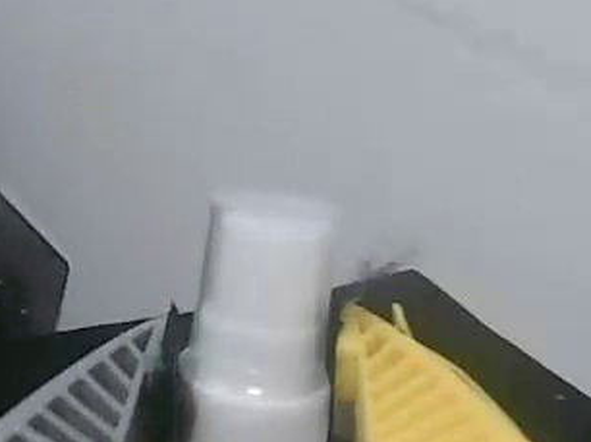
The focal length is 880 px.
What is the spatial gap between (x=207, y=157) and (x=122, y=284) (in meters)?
0.298

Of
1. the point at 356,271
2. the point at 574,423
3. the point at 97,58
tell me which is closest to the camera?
the point at 574,423

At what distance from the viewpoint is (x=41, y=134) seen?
4.668 feet

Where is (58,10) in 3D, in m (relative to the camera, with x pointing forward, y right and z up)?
(1.321, -0.362, 0.322)

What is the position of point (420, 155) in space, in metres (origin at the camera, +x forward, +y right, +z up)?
(0.839, 0.119, 0.063)

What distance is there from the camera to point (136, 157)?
1215 mm

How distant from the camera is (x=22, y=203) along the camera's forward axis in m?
1.510

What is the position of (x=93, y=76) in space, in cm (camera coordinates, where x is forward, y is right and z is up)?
(127.3, -29.7, 21.3)

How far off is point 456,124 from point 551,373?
0.762 feet

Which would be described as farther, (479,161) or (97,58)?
(97,58)

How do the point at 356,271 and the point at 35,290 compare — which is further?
the point at 35,290

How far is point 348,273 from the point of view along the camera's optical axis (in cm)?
92.8

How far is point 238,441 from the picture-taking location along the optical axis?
0.411 feet

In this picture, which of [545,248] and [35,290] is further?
[35,290]

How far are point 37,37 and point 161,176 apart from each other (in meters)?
0.392

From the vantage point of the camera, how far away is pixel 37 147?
144.3 cm

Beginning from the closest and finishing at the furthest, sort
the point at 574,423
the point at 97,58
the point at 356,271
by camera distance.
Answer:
the point at 574,423 → the point at 356,271 → the point at 97,58

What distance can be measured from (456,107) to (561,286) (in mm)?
185

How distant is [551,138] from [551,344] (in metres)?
0.175

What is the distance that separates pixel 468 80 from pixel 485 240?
0.477ft

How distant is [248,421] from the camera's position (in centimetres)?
12.5

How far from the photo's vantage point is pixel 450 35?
79.9 cm

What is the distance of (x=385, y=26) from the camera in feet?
2.809
